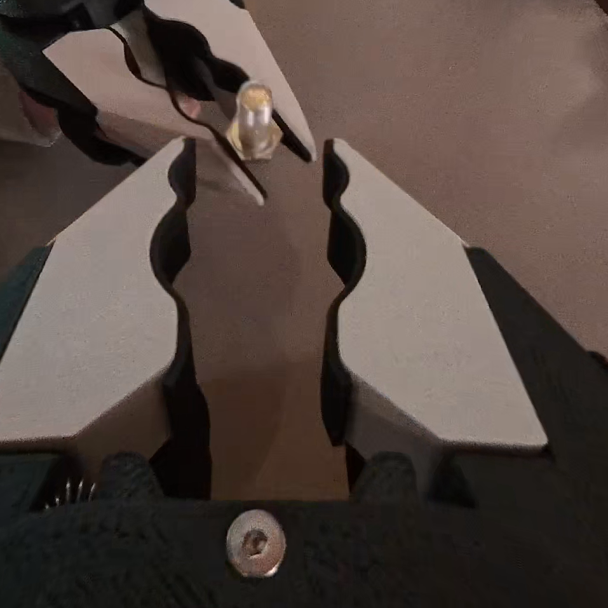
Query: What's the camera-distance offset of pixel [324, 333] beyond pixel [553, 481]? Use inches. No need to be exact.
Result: 8
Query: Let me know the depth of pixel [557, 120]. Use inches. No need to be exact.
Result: 15
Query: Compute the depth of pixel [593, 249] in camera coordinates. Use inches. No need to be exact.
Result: 14
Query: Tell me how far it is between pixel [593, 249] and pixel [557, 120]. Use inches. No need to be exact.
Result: 4
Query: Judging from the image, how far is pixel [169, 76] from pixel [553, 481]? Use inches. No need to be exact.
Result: 8
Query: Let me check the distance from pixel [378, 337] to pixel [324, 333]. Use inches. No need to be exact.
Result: 8
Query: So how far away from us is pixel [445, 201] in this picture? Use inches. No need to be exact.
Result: 13
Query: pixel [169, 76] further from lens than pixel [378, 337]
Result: yes
